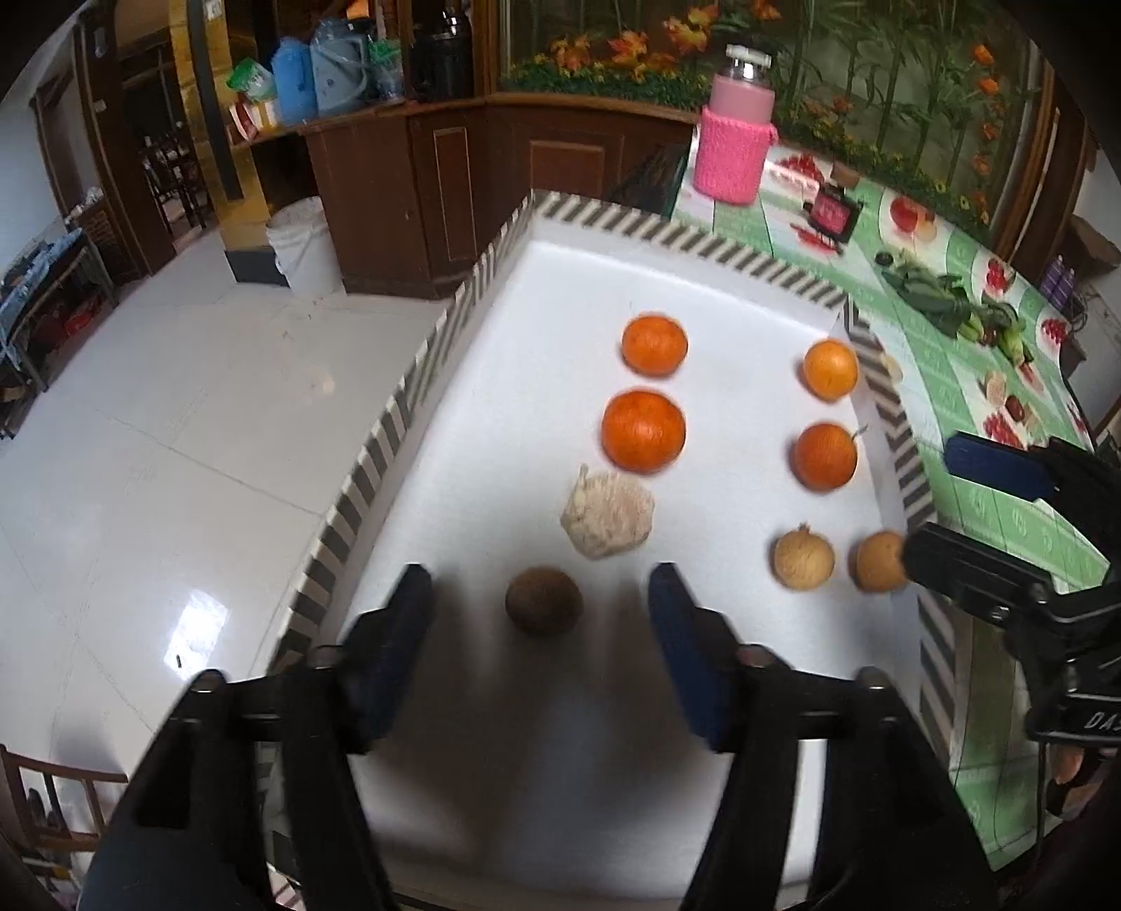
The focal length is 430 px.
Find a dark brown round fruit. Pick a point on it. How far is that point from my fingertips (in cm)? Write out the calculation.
Where the fingertips would meet: at (539, 572), depth ≈ 13.1 cm
Dark brown round fruit: at (543, 600), depth ≈ 12.0 cm
Ahead = object depth - fingertip depth = 12.0 - 13.1 = -1.1 cm
Right of the fingertips ≈ 0.1 cm
Down from the fingertips ≈ 0.6 cm
Straight-line distance = √(ahead² + right² + down²) = √((-1.1)² + 0.1² + 0.6²) = 1.3 cm
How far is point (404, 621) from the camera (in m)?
0.096
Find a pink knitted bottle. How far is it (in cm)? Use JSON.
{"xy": [736, 126], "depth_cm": 30.2}
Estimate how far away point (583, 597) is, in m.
0.138
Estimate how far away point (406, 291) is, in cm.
145.9
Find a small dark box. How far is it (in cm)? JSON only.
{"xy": [833, 213], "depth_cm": 33.9}
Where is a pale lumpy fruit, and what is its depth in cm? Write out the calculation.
Location: (607, 515)
Edges: (565, 505), (652, 528)
Apparent size = √((652 - 565)² + (528 - 505)²) = 90 px
Physical size ≈ 3.0 cm
Distance from the camera = focal length × physical size / apparent size = 430 × 3.0 / 90 = 14.3 cm
